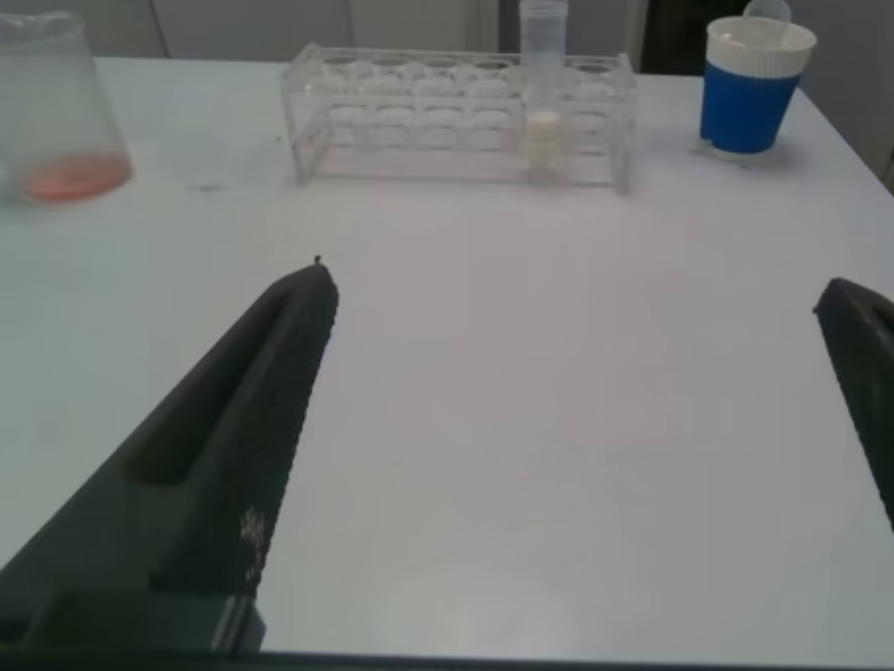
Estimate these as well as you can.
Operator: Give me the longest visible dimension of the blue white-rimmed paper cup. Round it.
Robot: 4 inches
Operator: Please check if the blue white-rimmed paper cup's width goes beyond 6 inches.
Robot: no
